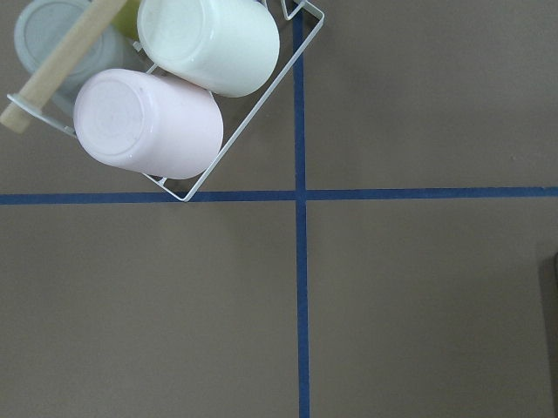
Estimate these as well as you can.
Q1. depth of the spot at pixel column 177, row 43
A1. Maybe 24.6 cm.

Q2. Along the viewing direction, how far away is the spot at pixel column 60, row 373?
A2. 38.8 cm, roughly.

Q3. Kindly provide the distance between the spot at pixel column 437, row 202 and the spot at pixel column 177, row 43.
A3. About 27.5 cm.

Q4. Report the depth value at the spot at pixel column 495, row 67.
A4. Looks like 39.8 cm.

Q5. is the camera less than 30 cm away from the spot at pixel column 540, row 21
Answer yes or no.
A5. No

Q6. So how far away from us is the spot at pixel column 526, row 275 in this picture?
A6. Depth: 38.6 cm.

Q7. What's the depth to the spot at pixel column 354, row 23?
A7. It's 40.3 cm away.

